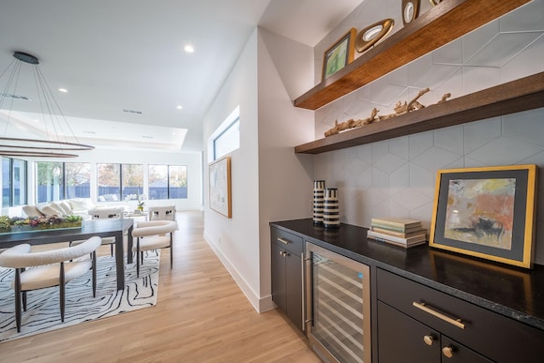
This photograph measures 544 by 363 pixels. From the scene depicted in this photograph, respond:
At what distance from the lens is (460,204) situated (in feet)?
3.73

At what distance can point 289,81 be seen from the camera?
226 cm

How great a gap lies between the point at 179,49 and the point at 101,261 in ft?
11.5

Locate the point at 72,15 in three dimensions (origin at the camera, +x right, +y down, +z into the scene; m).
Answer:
(-1.81, -1.51, 2.00)

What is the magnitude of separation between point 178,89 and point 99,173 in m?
7.83

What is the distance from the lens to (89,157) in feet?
28.6

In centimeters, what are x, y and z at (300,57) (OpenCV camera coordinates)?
(32, -135, 234)

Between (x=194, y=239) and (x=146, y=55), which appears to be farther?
(x=194, y=239)

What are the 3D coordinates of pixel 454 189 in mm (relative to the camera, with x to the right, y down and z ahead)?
(1024, 42, 1179)

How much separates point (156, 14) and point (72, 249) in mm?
2269

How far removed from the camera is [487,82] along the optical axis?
1.10 metres

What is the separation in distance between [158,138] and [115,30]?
6.23 meters

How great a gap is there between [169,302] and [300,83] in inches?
108

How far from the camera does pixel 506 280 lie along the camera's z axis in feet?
2.65

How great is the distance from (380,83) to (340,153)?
65 centimetres

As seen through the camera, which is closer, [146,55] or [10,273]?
[146,55]

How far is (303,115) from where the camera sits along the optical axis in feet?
7.62

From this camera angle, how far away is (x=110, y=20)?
206cm

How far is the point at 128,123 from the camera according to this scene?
576 cm

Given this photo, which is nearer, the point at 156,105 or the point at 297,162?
the point at 297,162

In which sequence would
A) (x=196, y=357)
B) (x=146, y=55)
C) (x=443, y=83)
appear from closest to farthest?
(x=443, y=83) → (x=196, y=357) → (x=146, y=55)

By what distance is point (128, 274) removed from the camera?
3043mm

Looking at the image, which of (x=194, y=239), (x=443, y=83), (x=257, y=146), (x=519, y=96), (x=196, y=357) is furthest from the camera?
(x=194, y=239)
